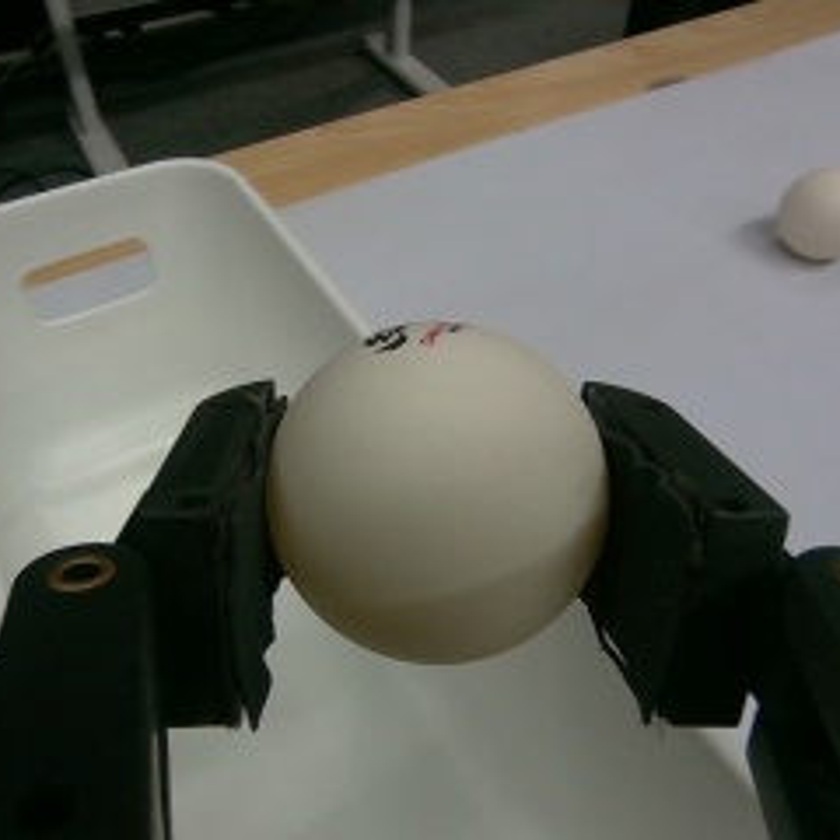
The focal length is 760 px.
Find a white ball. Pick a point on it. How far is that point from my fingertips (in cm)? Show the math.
Where the fingertips would meet: at (421, 471), depth: about 11.4 cm
White ball: at (834, 201), depth: about 32.7 cm
Ahead = object depth - fingertip depth = 32.7 - 11.4 = 21.3 cm
Right of the fingertips: about 19.8 cm
Down from the fingertips: about -10.3 cm
Distance = sqrt(ahead^2 + right^2 + down^2) = sqrt(21.3^2 + 19.8^2 + (-10.3)^2) = 30.9 cm
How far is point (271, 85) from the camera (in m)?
1.853
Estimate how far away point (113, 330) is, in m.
0.258
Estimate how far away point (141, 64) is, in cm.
194.8
